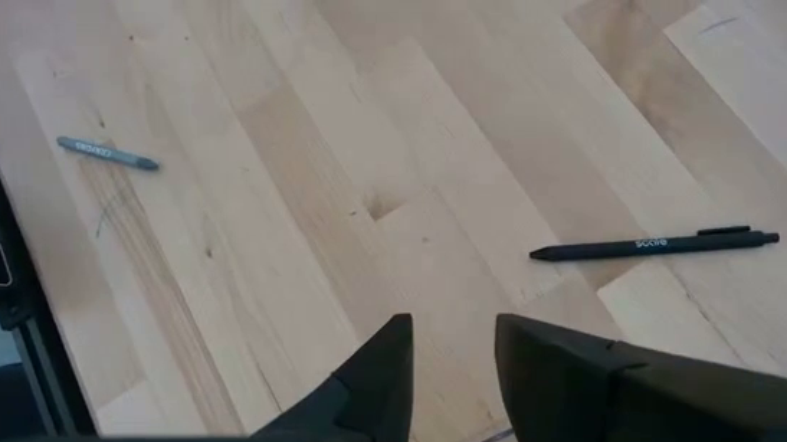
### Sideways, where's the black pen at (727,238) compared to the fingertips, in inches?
6.8 to the right

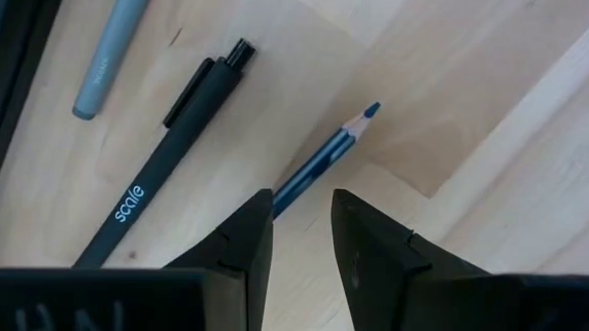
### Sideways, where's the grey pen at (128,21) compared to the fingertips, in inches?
2.3 to the left

